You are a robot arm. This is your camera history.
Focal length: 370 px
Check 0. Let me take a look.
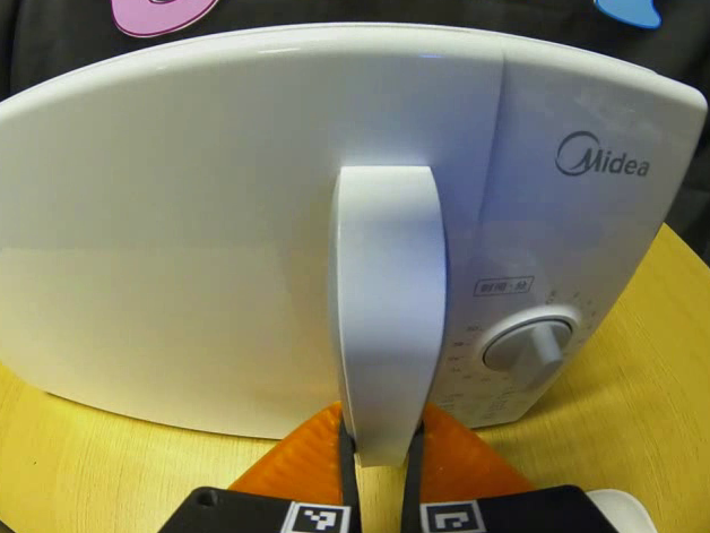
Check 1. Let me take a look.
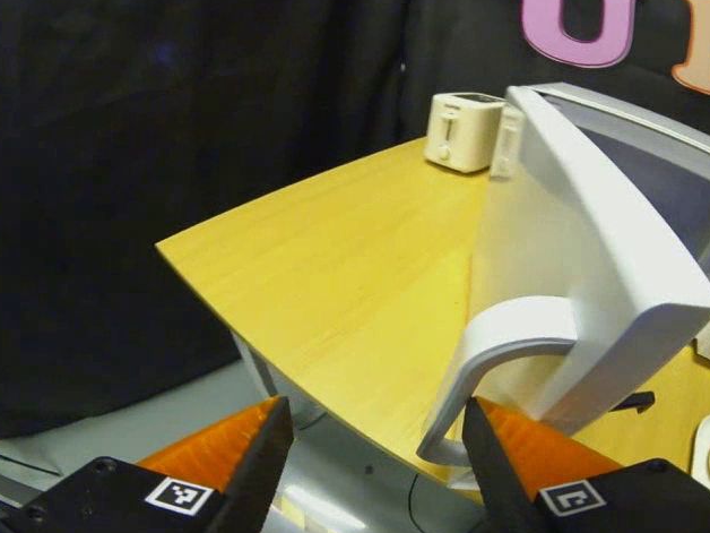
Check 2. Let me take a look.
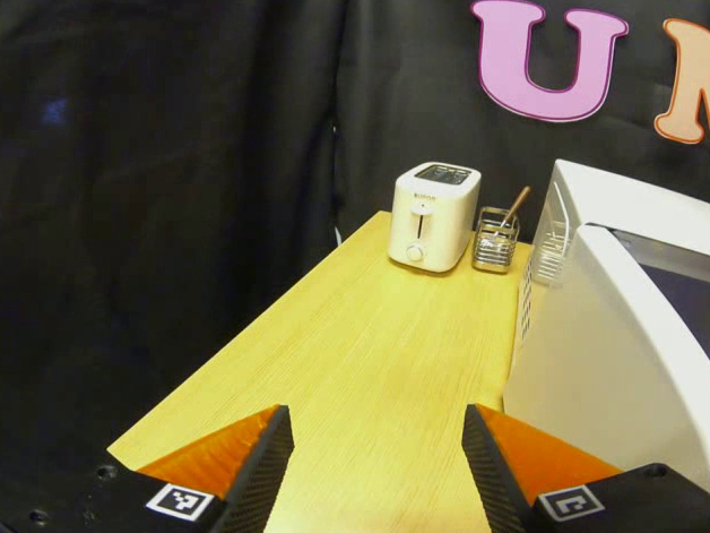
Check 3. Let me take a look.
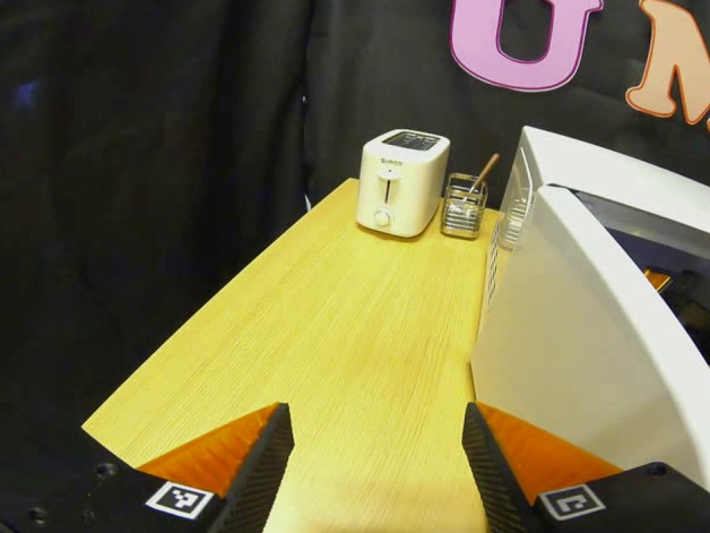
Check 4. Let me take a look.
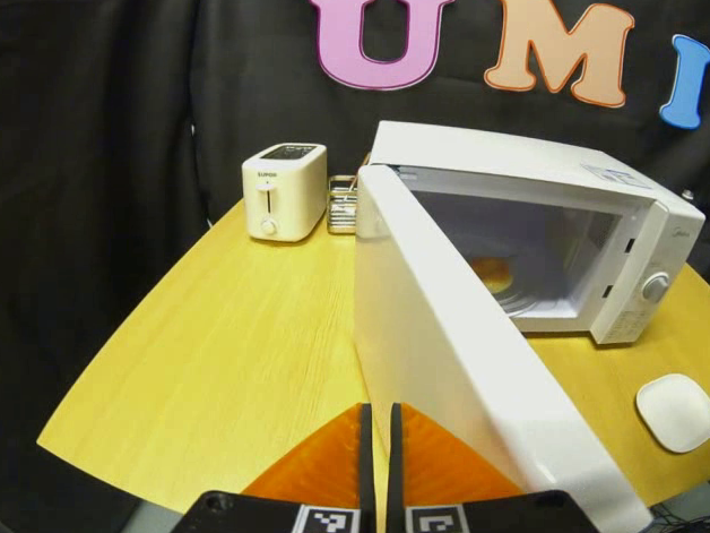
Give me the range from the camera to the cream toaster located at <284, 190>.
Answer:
61.2 cm
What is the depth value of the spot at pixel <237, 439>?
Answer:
31.4 cm
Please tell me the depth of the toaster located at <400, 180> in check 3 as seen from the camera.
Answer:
55.2 cm
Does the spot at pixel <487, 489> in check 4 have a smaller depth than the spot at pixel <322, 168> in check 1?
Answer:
Yes
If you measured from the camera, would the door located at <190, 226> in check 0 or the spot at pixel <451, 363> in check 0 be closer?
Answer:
The door located at <190, 226> in check 0
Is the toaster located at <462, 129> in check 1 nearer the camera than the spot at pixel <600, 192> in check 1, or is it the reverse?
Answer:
The spot at pixel <600, 192> in check 1
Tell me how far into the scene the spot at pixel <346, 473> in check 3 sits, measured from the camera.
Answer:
27.8 cm
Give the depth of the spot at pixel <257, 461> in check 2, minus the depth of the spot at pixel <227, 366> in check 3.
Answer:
-26.7 cm
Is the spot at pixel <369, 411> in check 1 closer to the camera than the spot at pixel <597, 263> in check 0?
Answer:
No
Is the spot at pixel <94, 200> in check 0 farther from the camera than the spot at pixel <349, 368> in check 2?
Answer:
No
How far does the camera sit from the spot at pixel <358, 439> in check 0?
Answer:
10.3 cm
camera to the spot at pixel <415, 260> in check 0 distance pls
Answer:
6.0 cm
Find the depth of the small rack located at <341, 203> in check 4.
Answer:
73.1 cm
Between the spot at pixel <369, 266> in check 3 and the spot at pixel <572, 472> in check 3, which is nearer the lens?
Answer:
The spot at pixel <572, 472> in check 3
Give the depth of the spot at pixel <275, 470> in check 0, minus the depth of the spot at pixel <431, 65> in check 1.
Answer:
-71.3 cm
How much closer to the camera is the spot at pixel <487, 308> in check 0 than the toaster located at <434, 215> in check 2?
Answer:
44.9 cm
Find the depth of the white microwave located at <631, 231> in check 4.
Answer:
33.2 cm
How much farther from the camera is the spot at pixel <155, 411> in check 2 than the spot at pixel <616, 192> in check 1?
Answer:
22.1 cm
